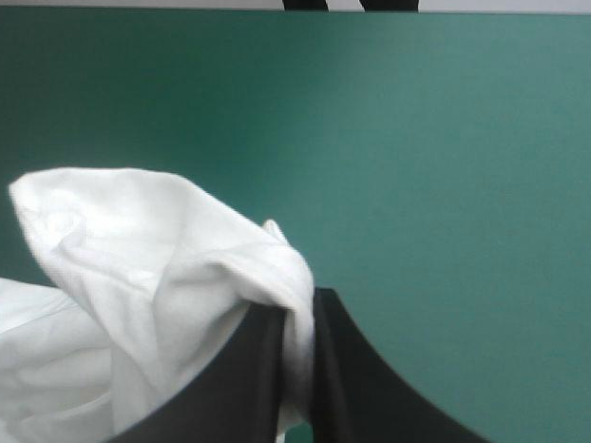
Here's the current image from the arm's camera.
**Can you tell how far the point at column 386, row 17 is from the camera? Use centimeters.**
It's about 57 cm away.

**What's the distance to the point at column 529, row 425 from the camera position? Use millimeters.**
I'd estimate 362 mm.

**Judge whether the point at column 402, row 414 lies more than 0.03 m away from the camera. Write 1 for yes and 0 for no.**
1

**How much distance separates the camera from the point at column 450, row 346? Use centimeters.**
The camera is 39 cm from the point at column 450, row 346.

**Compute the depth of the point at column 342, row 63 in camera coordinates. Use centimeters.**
Around 55 cm.

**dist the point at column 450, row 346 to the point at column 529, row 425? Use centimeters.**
Roughly 8 cm.

